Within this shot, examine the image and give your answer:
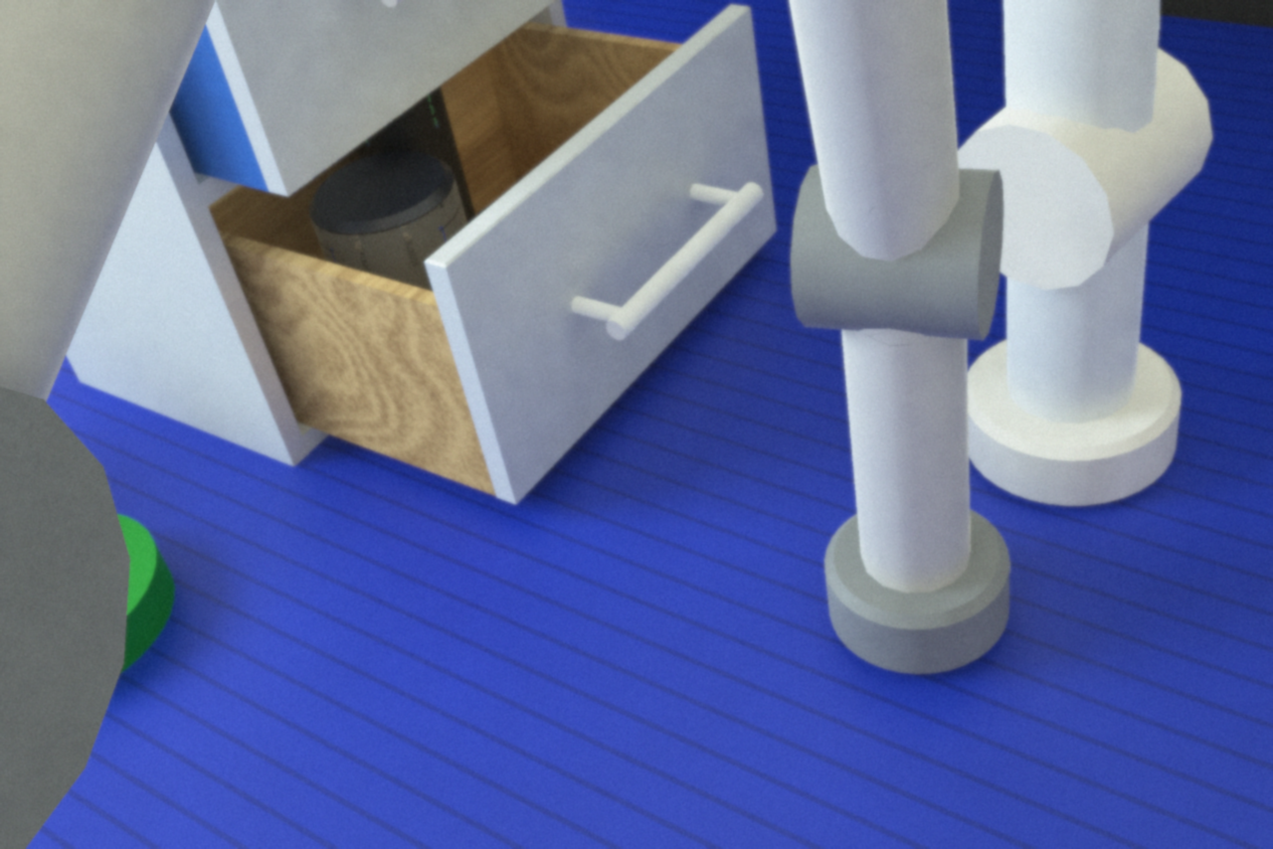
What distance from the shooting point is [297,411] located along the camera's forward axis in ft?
2.467

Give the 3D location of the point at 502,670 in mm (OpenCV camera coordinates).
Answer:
(-58, 107, 619)

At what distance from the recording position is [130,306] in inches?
29.27

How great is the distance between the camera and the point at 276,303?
0.695 meters

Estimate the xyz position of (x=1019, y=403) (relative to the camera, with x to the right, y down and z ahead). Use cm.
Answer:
(17.2, -1.0, 64.1)

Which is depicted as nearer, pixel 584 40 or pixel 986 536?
pixel 986 536

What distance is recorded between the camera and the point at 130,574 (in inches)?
26.37

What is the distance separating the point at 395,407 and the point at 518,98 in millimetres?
258

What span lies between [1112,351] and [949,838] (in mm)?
218

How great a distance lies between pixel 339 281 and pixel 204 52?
0.375 ft

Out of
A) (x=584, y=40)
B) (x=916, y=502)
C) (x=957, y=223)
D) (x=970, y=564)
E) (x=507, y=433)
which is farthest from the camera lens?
(x=584, y=40)

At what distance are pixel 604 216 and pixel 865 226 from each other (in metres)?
0.242

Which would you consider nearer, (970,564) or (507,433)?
(970,564)

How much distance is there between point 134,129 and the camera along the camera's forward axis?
16.4 centimetres

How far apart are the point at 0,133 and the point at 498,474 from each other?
20.66 inches

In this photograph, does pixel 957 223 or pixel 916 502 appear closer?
pixel 957 223

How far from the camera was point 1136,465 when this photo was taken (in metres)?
0.622

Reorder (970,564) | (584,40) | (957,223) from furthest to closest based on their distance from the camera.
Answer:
(584,40) → (970,564) → (957,223)

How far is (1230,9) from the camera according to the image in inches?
38.02

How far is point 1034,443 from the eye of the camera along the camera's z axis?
62.3 cm

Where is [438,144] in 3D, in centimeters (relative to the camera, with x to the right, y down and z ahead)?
(-10.6, -14.9, 76.0)

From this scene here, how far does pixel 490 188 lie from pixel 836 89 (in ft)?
1.659

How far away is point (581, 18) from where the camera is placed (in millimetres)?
1122
